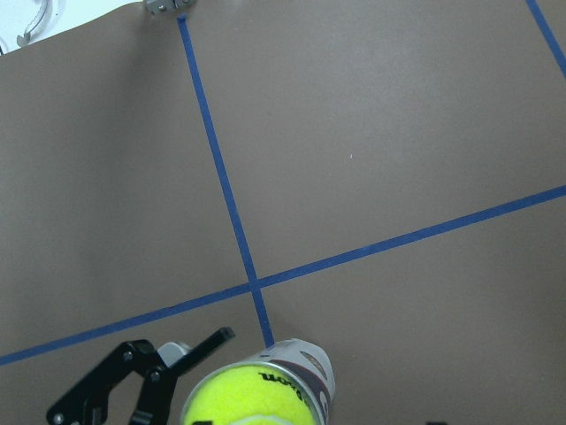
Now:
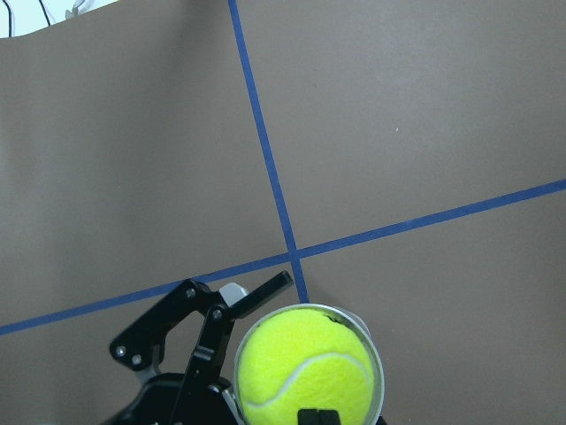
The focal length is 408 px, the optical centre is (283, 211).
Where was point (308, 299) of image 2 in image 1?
[269, 328]
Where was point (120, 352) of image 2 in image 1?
[58, 420]
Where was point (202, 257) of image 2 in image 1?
[163, 290]
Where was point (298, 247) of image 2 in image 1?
[258, 276]
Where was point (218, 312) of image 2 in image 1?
[156, 374]
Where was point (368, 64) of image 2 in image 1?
[321, 91]
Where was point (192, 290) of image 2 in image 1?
[129, 353]
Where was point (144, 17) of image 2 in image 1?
[96, 46]
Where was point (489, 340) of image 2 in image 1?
[445, 362]
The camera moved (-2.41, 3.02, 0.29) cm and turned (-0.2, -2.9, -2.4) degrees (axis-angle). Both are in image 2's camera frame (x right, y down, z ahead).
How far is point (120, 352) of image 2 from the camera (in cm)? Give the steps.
In image 1: (58, 420)
Lens distortion: small
Without the rotation = (58, 420) rotated by (0.2, 2.9, 2.4) degrees = (76, 404)
Parallax in y = 404 − 352 = 52 px
Pixels from centre = 404 − 211 = 193 px
Depth = (focal length × move down − pixels from centre × move ahead) / parallax = (408 × 3.02 − 193 × 0.29) / 52 = (1232.16 − 55.97) / 52 = 1176.19 / 52 = 22.6 cm
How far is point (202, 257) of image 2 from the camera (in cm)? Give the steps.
In image 1: (163, 290)
Lens distortion: small
Without the rotation = (163, 290) rotated by (0.2, 2.9, 2.4) degrees = (182, 283)
Parallax in y = 283 − 257 = 26 px
Pixels from centre = 283 − 211 = 72 px
Depth = (focal length × move down − pixels from centre × move ahead) / parallax = (408 × 3.02 − 72 × 0.29) / 26 = (1232.16 − 20.88) / 26 = 1211.28 / 26 = 46.6 cm
